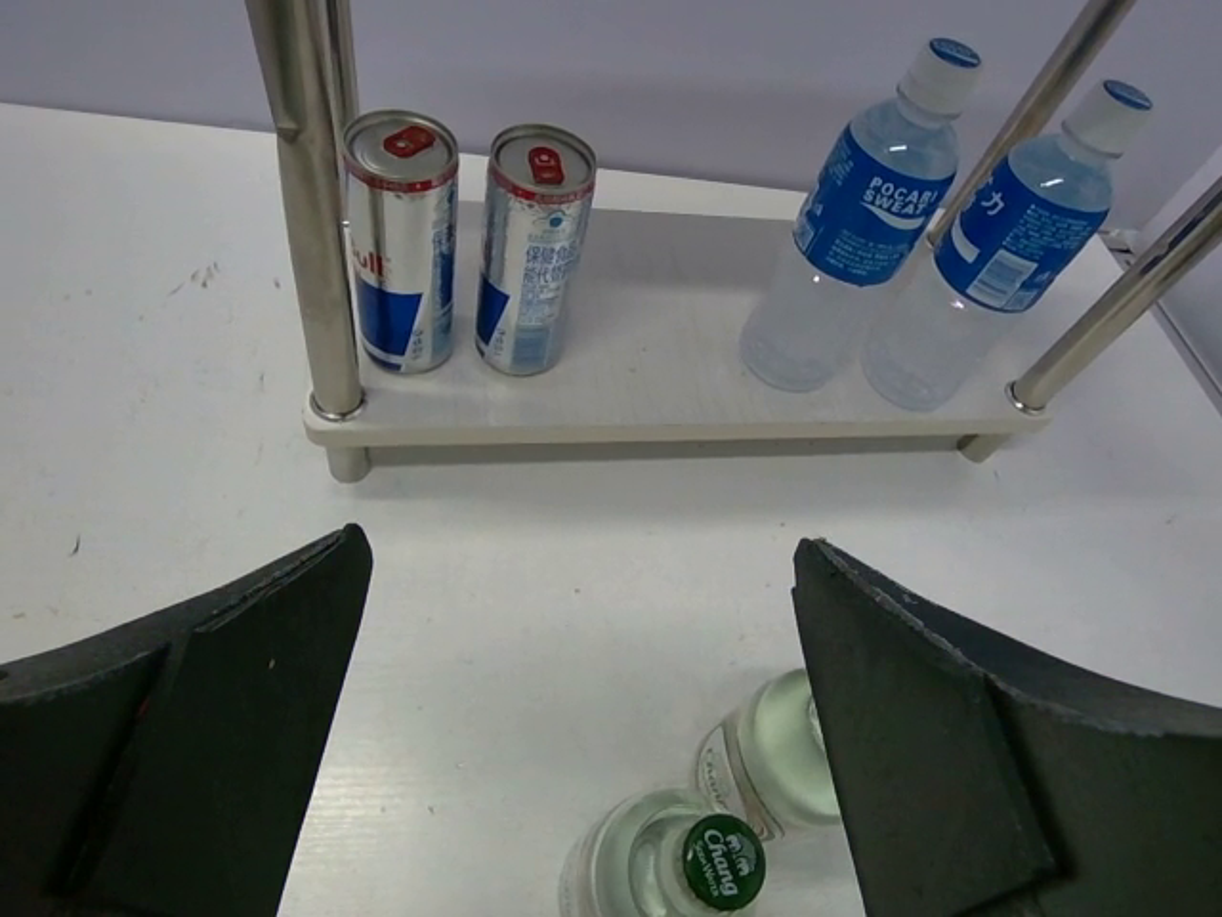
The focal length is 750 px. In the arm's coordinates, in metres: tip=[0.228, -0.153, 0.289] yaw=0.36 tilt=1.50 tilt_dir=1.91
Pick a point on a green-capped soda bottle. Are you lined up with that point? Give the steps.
Green-capped soda bottle: at (669, 854)
Where the gripper would land if lowered vertically: (470, 811)
Error right in the image: about 0.056 m
Error up in the image: about -0.036 m
Image right, in the arm's axes = (cos(yaw), sin(yaw)) = (cos(0.36), sin(0.36)) = (0.936, 0.352)
Image up, in the arm's axes = (-sin(yaw), cos(yaw)) = (-0.352, 0.936)
Move = error right * image right + error up * image up = 0.056 * (0.936, 0.352) + (-0.036) * (-0.352, 0.936) = (0.065, -0.014) m
New position = tip + move = (0.228, -0.153) + (0.065, -0.014) = (0.293, -0.167) m
Length of the move = sqrt(0.065^2 + (-0.014)^2) = 0.066 m
Lined up (within 0.02 m)? 0.066 >= 0.02, so no
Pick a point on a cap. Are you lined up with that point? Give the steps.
Cap: at (940, 81)
Where the gripper would land if lowered vertically: (470, 811)
Error right in the image: about 0.158 m
Error up in the image: about 0.264 m
Image right, in the arm's axes = (cos(yaw), sin(yaw)) = (cos(0.36), sin(0.36)) = (0.936, 0.352)
Image up, in the arm's axes = (-sin(yaw), cos(yaw)) = (-0.352, 0.936)
Move = error right * image right + error up * image up = 0.158 * (0.936, 0.352) + 0.264 * (-0.352, 0.936) = (0.055, 0.303) m
New position = tip + move = (0.228, -0.153) + (0.055, 0.303) = (0.283, 0.150) m
Length of the move = sqrt(0.055^2 + 0.303^2) = 0.308 m
Lined up (within 0.02 m)? 0.308 >= 0.02, so no
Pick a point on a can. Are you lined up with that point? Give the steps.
Can: at (401, 153)
Where the gripper would land if lowered vertically: (470, 811)
Error right in the image: about -0.074 m
Error up in the image: about 0.235 m
Image right, in the arm's axes = (cos(yaw), sin(yaw)) = (cos(0.36), sin(0.36)) = (0.936, 0.352)
Image up, in the arm's axes = (-sin(yaw), cos(yaw)) = (-0.352, 0.936)
Move = error right * image right + error up * image up = -0.074 * (0.936, 0.352) + 0.235 * (-0.352, 0.936) = (-0.152, 0.194) m
New position = tip + move = (0.228, -0.153) + (-0.152, 0.194) = (0.076, 0.041) m
Length of the move = sqrt((-0.152)^2 + 0.194^2) = 0.246 m
Lined up (within 0.02 m)? 0.246 >= 0.02, so no
